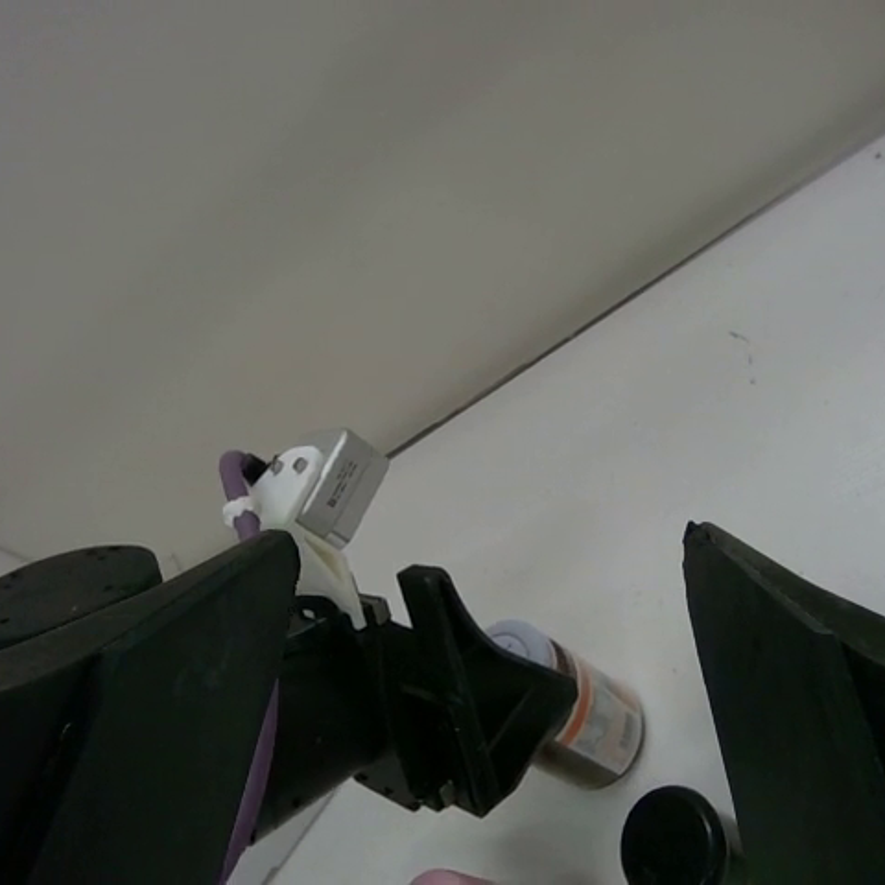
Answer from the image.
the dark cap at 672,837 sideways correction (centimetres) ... right 5.9
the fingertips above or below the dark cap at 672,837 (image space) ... above
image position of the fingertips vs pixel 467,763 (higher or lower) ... higher
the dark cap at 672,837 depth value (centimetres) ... 25.0
